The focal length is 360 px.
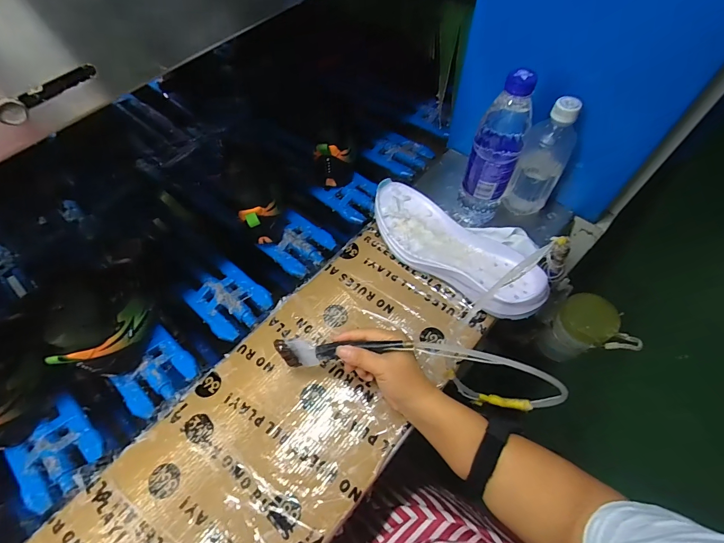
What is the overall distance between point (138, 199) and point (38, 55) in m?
0.253

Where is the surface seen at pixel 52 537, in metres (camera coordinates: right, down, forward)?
(-0.323, 0.277, 0.377)

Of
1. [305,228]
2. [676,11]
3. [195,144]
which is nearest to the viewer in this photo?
[676,11]

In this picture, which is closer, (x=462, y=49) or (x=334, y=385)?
(x=334, y=385)

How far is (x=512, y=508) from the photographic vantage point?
354 mm

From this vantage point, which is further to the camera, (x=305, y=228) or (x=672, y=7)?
(x=305, y=228)

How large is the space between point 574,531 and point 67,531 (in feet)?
1.657

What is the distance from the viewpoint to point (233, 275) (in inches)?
23.10

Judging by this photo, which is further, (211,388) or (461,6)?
(461,6)

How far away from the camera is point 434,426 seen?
1.278 feet

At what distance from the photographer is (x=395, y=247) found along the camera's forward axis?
0.522 m

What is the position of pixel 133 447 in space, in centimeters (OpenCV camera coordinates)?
(-26.6, 20.4, 42.1)

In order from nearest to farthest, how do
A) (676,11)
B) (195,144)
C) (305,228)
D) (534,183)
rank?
(676,11) → (534,183) → (305,228) → (195,144)

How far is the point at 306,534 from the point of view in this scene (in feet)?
1.223

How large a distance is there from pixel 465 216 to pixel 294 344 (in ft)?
1.098

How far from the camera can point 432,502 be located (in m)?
0.515

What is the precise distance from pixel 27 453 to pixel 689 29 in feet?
2.909

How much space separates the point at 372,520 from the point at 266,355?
10.97 inches

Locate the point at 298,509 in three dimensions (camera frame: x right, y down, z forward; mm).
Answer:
(-67, 253, 384)

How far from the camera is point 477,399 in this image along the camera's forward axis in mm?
477

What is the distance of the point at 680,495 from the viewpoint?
0.808 m

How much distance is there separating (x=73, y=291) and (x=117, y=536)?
277 millimetres

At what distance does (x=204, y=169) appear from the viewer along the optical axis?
2.509 feet
